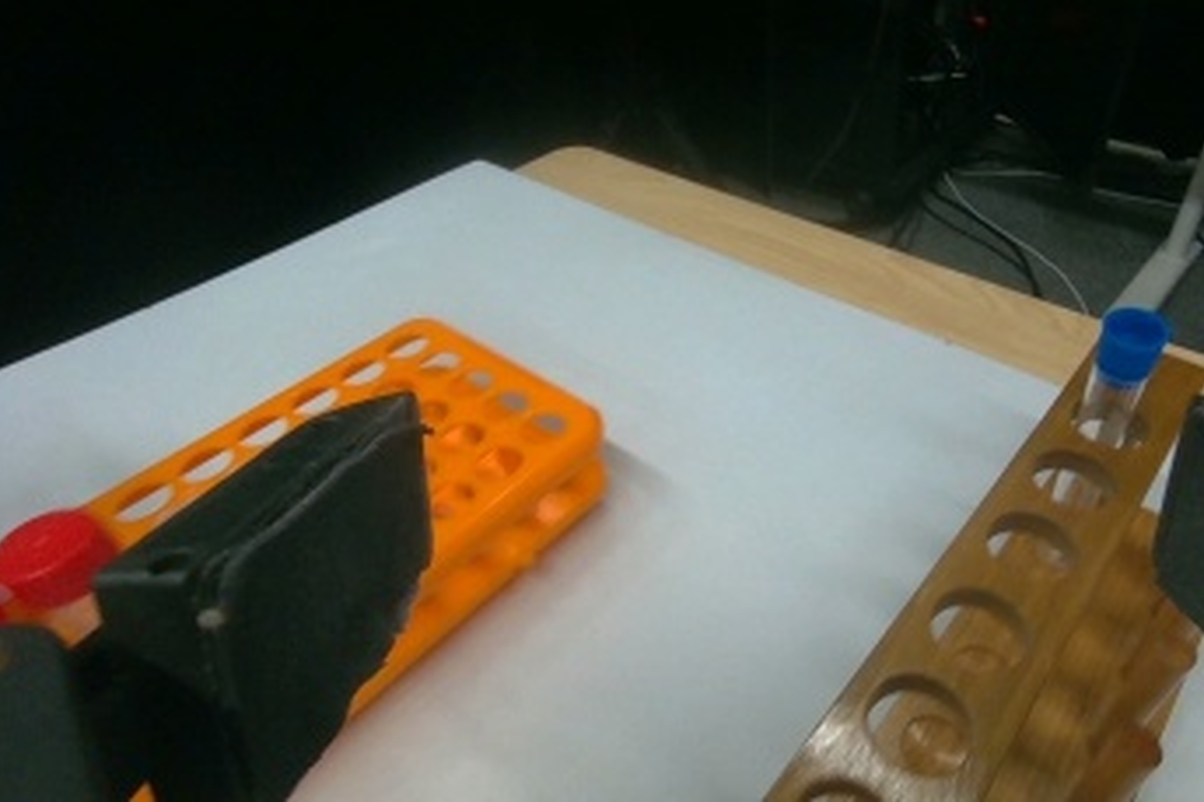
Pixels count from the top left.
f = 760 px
What's the physical length of the blue cap at (1132,337)?
2.0 cm.
Work out whether the blue cap at (1132,337) or the wooden stand is the more distant one.
The blue cap.
What's the z-distance of the red cap at (50,551) from the camera?
16.4 cm.
